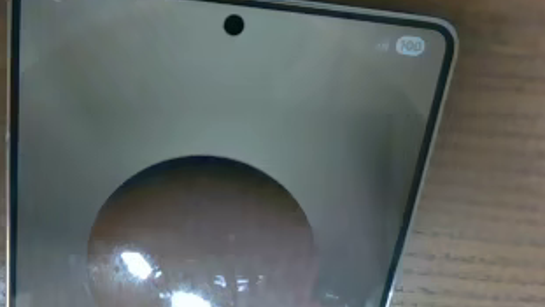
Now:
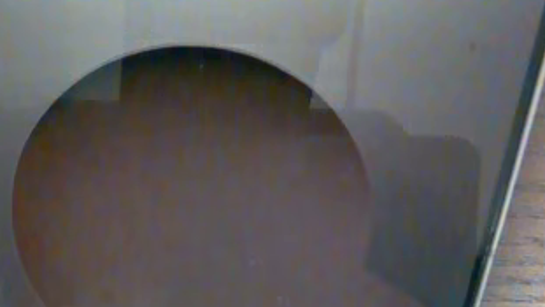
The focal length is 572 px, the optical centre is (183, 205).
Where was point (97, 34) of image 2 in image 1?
[153, 144]
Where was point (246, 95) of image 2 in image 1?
[241, 187]
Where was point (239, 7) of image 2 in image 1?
[241, 137]
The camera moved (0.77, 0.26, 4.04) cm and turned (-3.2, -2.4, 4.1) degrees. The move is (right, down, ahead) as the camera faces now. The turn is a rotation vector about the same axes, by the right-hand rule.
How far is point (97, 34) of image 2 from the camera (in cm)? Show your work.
In image 1: (153, 144)
Lens distortion: small
Corrected for the turn = (153, 144) rotated by (3.2, 2.4, -4.1) degrees = (171, 113)
Parallax in y = 113 - 34 = 79 px
Pixels from centre = 113 - 205 = -92 px
Depth = (focal length * move down - pixels from centre * move ahead) / parallax = (572 * 0.26 - (-92) * 4.04) / 79 = (148.72 - (-371.68)) / 79 = 520.4 / 79 = 6.6 cm
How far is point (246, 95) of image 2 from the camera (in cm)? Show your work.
In image 1: (241, 187)
Lens distortion: small
Corrected for the turn = (241, 187) rotated by (3.2, 2.4, -4.1) degrees = (263, 150)
Parallax in y = 150 - 95 = 55 px
Pixels from centre = 150 - 205 = -55 px
Depth = (focal length * move down - pixels from centre * move ahead) / parallax = (572 * 0.26 - (-55) * 4.04) / 55 = (148.72 - (-222.2)) / 55 = 370.92 / 55 = 6.7 cm
